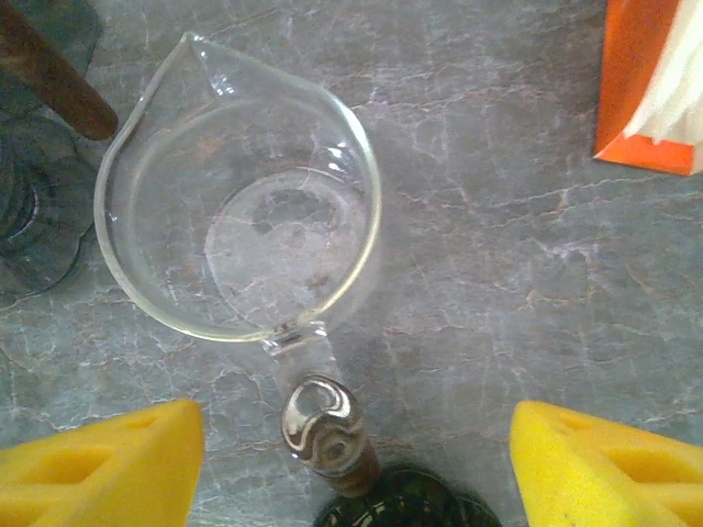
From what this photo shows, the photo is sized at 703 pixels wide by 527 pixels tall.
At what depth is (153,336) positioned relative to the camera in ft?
0.71

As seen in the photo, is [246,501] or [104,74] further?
[104,74]

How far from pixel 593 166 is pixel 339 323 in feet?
0.52

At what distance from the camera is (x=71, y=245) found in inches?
8.52

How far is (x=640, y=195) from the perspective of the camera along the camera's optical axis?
228mm

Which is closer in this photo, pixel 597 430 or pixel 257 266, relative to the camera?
pixel 597 430

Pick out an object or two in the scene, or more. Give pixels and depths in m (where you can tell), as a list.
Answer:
- clear glass server [235, 210]
- orange pack [654, 82]: 0.178 m

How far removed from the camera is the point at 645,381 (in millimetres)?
216

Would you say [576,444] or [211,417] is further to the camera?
[211,417]

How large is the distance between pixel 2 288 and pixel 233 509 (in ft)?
0.53

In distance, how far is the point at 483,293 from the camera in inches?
8.67

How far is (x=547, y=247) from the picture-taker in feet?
0.73

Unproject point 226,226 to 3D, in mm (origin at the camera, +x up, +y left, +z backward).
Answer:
(17, 67, -223)

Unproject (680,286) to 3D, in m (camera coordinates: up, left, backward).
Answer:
(-0.014, -0.169, -0.222)

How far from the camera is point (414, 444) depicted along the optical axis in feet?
0.69

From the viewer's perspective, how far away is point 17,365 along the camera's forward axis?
0.21 metres

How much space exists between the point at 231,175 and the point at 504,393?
0.591 feet

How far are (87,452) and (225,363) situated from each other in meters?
0.15
